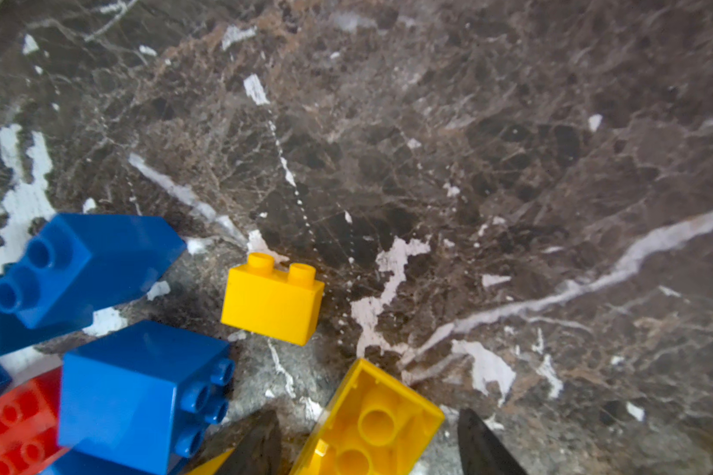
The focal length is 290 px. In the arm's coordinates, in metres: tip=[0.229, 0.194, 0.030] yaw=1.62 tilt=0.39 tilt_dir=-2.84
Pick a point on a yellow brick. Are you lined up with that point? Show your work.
Yellow brick: at (362, 450)
Spot straight below the gripper: (368, 426)
Offset right in the picture ≈ -0.001 m
Offset up in the picture ≈ -0.006 m
Picture right, in the arm's axes = (cos(yaw), sin(yaw)) = (cos(1.62), sin(1.62)) = (-0.049, 0.999)
Picture up, in the arm's axes = (-sin(yaw), cos(yaw)) = (-0.999, -0.049)
Move = offset right × picture right + offset up × picture up = -0.001 × (-0.049, 0.999) + (-0.006) × (-0.999, -0.049) = (0.006, -0.001) m
Target = tip + move = (0.229, 0.194) + (0.006, -0.001) = (0.235, 0.193) m
Distance to move = √(0.006² + (-0.001)²) = 0.006 m
Lined up (within 0.02 m)? 0.006 < 0.02, so yes
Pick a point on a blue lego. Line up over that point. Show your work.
Blue lego: at (146, 381)
Spot straight below the gripper: (368, 426)
Offset right in the picture ≈ -0.069 m
Offset up in the picture ≈ 0.014 m
Picture right, in the arm's axes = (cos(yaw), sin(yaw)) = (cos(1.62), sin(1.62)) = (-0.049, 0.999)
Picture up, in the arm's axes = (-sin(yaw), cos(yaw)) = (-0.999, -0.049)
Move = offset right × picture right + offset up × picture up = -0.069 × (-0.049, 0.999) + 0.014 × (-0.999, -0.049) = (-0.011, -0.070) m
Target = tip + move = (0.229, 0.194) + (-0.011, -0.070) = (0.218, 0.124) m
Distance to move = √((-0.011)² + (-0.070)²) = 0.071 m
Lined up before the move (within 0.02 m)? 0.071 ≥ 0.02, so no
